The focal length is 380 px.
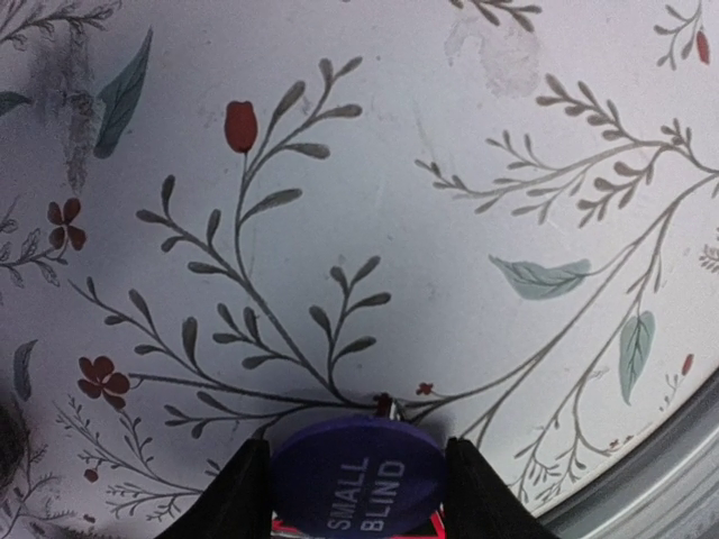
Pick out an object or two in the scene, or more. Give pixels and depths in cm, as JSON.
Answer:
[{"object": "blue button", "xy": [361, 476], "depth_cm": 8.3}]

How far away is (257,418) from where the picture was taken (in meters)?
0.095

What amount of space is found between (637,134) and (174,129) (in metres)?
0.113

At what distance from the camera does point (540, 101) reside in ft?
0.245

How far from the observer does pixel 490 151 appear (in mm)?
78

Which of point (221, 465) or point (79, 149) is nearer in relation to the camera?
point (79, 149)

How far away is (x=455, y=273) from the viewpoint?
85 mm

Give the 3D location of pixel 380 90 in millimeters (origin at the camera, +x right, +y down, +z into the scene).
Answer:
(5, -36, 74)

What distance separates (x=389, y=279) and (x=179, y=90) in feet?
0.209

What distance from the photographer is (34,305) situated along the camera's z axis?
3.36 inches

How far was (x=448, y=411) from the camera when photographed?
0.314ft

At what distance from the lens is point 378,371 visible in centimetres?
9.1

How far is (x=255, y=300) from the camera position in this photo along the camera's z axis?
86 mm

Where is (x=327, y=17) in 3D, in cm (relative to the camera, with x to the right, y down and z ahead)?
(-0.6, -5.2, 6.9)

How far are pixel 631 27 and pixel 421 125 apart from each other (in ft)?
0.220

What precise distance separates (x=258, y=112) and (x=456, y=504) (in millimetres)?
91

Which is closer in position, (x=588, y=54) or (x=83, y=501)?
(x=588, y=54)
